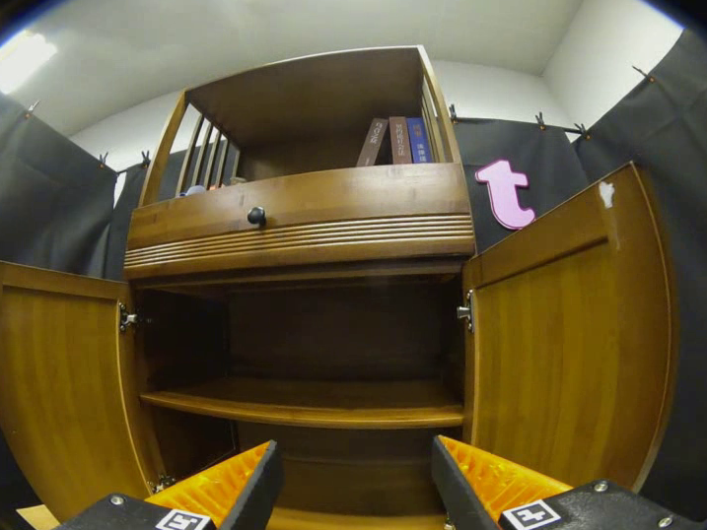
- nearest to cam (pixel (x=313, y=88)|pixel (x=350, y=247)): pixel (x=350, y=247)
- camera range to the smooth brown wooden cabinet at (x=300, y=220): 41.8 cm
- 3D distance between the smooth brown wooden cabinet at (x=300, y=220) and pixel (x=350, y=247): 8.3 cm
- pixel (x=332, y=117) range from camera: 82.1 cm
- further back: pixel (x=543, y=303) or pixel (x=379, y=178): pixel (x=379, y=178)
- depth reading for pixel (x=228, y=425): 71.8 cm
